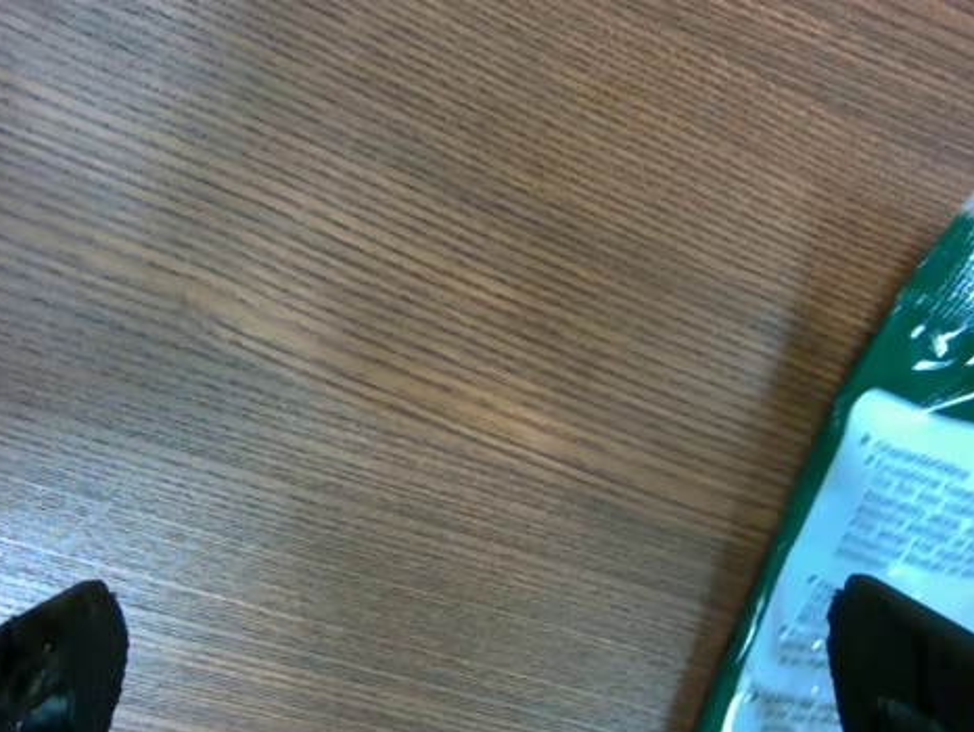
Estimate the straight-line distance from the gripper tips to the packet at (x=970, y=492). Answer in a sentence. The packet at (x=970, y=492) lies roughly 14.9 cm from the fingertips.
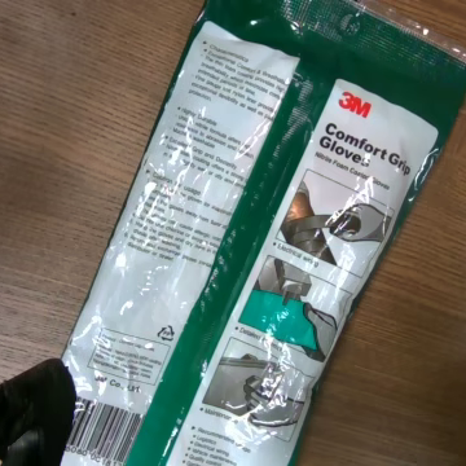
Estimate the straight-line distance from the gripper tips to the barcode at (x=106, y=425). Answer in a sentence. The barcode at (x=106, y=425) lies roughly 16.7 cm from the fingertips.
